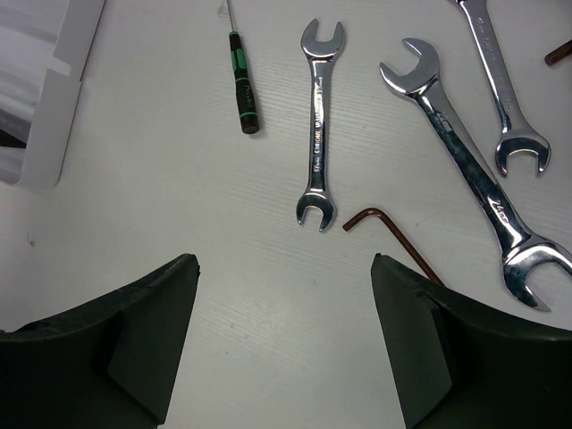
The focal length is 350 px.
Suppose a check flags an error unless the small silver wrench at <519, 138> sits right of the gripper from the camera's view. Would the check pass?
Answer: Yes
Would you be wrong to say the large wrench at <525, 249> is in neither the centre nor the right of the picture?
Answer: Yes
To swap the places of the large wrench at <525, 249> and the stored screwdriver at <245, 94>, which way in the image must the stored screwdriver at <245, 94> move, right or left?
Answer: Right
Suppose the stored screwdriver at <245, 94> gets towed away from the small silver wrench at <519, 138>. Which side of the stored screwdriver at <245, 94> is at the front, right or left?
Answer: Left
